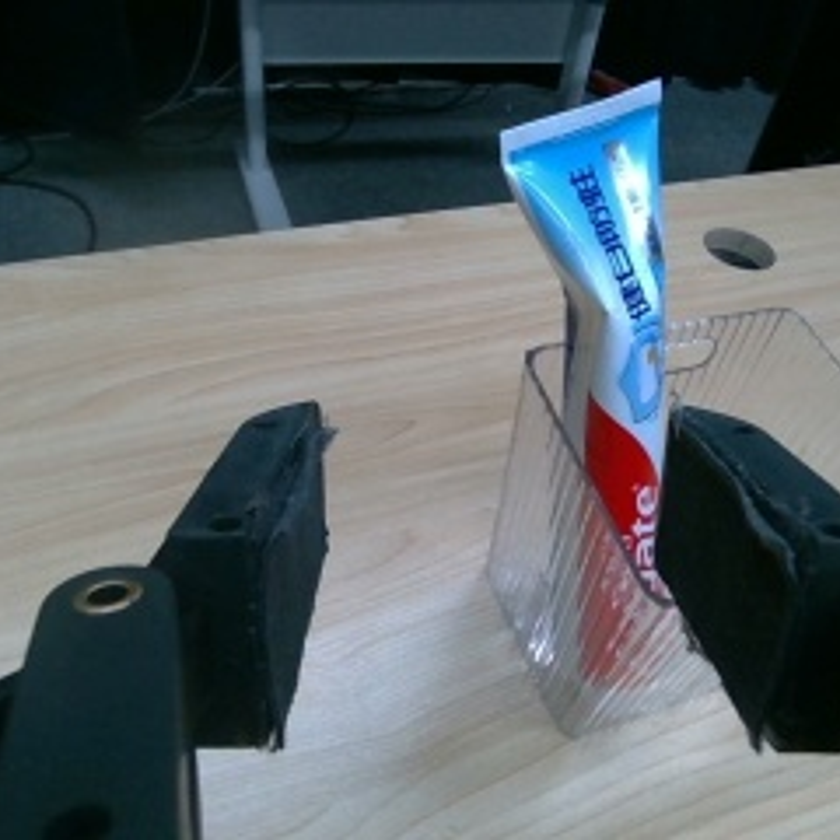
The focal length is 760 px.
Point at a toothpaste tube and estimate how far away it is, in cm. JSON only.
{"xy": [582, 166], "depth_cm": 19.8}
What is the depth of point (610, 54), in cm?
219.5
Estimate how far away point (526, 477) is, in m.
0.254
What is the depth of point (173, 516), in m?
0.321
